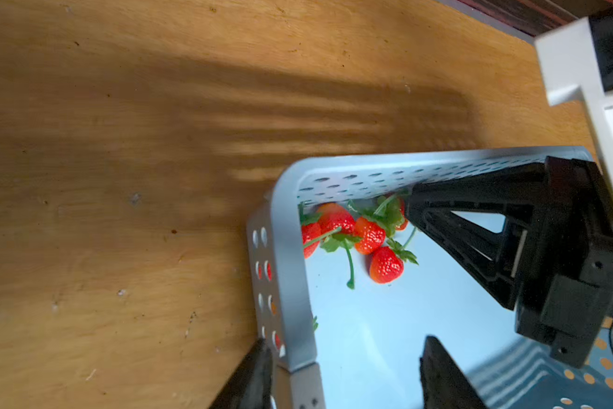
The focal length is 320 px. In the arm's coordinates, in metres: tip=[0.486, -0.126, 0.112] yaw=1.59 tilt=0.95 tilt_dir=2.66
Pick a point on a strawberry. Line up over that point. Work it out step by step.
Strawberry: pixel (368, 229)
Going straight down, the gripper lands at: (304, 340)
Offset right in the picture ≈ 0.079 m
Offset up in the picture ≈ 0.050 m
Picture right, in the arm's axes = (cos(yaw), sin(yaw)) = (cos(1.59), sin(1.59)) = (-0.019, 1.000)
Picture up, in the arm's axes = (-sin(yaw), cos(yaw)) = (-1.000, -0.019)
Move = offset right × picture right + offset up × picture up = 0.079 × (-0.019, 1.000) + 0.050 × (-1.000, -0.019) = (-0.052, 0.078) m
Goal = tip + move = (0.486, -0.126) + (-0.052, 0.078) = (0.434, -0.048) m
Length of the move = √((-0.052)² + 0.078²) = 0.094 m
Lined up to begin with (within 0.02 m)? 0.094 ≥ 0.02, so no
